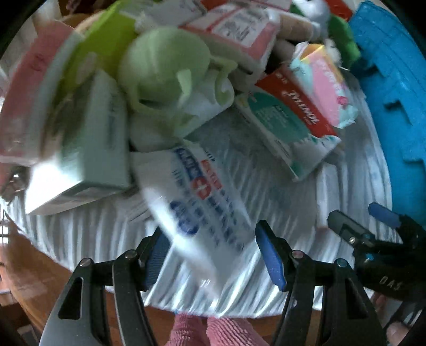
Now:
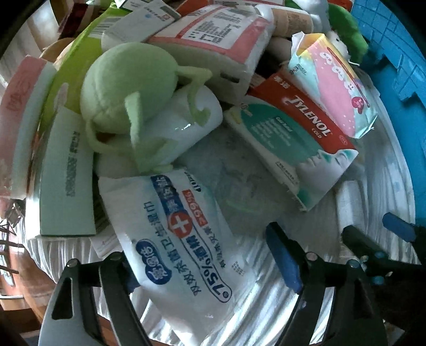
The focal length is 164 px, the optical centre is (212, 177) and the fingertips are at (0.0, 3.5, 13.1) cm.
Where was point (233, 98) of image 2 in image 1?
[244, 86]
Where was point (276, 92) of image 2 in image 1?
[277, 85]
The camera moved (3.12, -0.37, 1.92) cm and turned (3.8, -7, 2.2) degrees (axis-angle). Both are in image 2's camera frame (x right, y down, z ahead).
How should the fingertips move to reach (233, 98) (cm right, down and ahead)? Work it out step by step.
Same point in image 1: (244, 86)
Lens distortion: too large to triangulate
Estimated depth ≈ 12.1 cm
Right of the camera ≈ 1.7 cm
Down from the camera ≈ -6.4 cm
From the fingertips = (right, down, depth) − fingertips = (1.7, -6.4, 12.1) − (0.0, 3.5, 13.1) = (1.7, -9.9, -1.0) cm
Is that point where the fingertips would close? no
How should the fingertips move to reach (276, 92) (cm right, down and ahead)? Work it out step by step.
Same point in image 1: (277, 85)
Lens distortion: too large to triangulate
Estimated depth ≈ 12.2 cm
Right of the camera ≈ 5.6 cm
Down from the camera ≈ -7.5 cm
From the fingertips = (right, down, depth) − fingertips = (5.6, -7.5, 12.2) − (0.0, 3.5, 13.1) = (5.6, -11.0, -0.9) cm
Is that point where the fingertips would close? no
